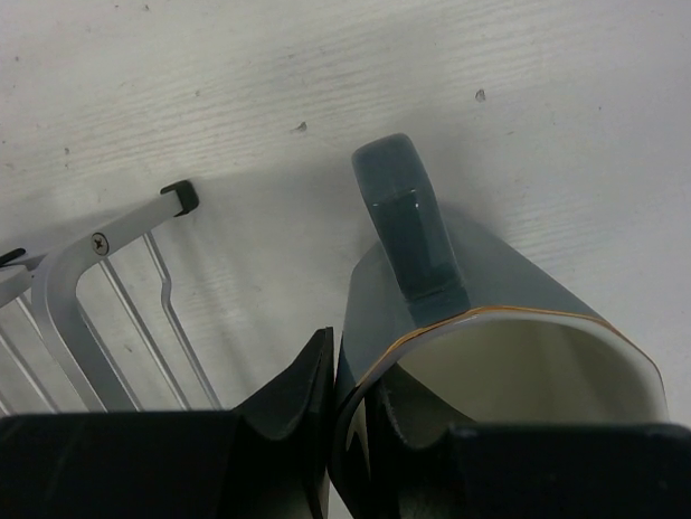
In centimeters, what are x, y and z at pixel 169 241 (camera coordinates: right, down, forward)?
(-8.7, -0.9, 21.7)

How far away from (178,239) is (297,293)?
2.53 inches

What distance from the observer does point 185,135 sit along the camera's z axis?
196 mm

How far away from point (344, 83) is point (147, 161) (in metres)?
0.10

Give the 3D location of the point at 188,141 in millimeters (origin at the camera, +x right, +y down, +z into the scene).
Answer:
(-70, -53, 197)

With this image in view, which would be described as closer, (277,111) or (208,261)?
(277,111)

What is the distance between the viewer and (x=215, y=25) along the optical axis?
0.18m

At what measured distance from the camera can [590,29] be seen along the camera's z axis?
0.536 ft

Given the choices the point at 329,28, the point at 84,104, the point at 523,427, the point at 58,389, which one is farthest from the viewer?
the point at 58,389

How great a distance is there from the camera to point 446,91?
17.7cm

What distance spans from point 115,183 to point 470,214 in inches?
6.50

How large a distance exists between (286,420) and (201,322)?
0.17 meters

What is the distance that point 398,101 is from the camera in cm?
18.0

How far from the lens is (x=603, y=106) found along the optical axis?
17.3cm

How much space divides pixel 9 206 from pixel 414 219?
0.22m

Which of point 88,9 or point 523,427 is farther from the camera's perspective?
point 88,9

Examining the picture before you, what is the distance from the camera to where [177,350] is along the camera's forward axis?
0.24 m

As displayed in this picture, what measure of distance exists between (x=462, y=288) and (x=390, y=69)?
0.355 ft

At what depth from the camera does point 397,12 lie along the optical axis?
0.17 m

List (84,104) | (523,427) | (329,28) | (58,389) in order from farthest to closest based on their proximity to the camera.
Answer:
(58,389), (84,104), (329,28), (523,427)

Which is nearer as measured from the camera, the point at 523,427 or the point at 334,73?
the point at 523,427

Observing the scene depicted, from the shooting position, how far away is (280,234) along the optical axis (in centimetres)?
20.9

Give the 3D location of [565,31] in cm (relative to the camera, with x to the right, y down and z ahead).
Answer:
(8.3, -8.6, 16.5)
